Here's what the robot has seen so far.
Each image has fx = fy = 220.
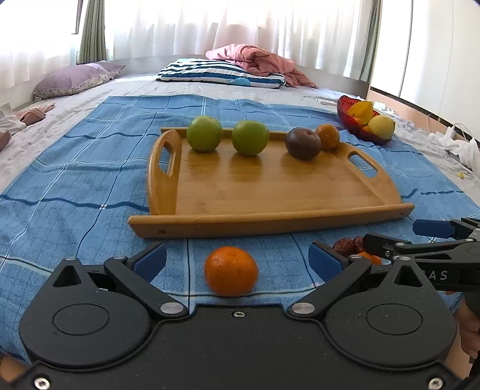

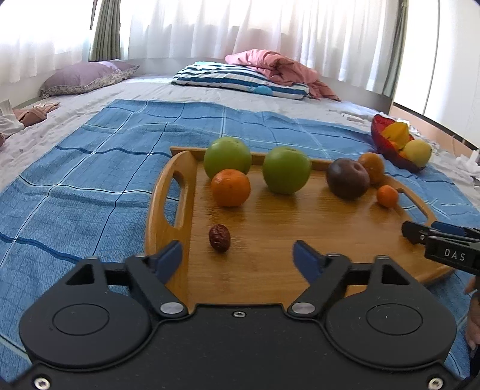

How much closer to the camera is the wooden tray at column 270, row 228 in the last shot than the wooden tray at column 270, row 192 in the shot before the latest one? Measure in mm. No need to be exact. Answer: 61
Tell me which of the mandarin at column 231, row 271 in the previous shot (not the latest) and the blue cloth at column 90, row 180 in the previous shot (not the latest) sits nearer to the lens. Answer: mandarin
